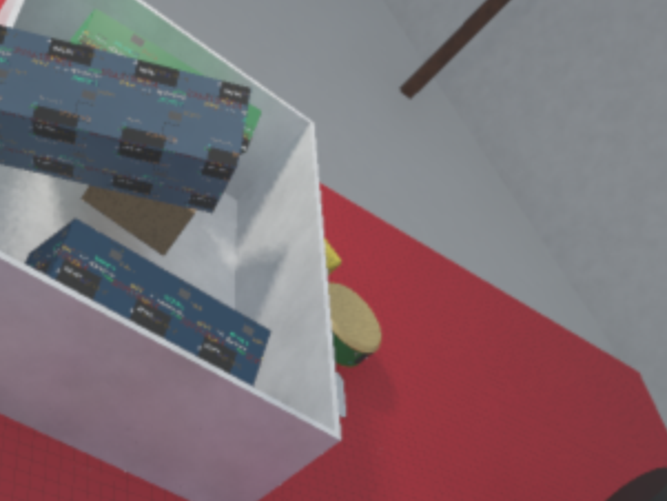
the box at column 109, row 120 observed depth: 57.5 centimeters
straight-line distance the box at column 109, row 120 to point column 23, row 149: 7.8 centimeters
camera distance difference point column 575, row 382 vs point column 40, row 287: 79.0 centimeters
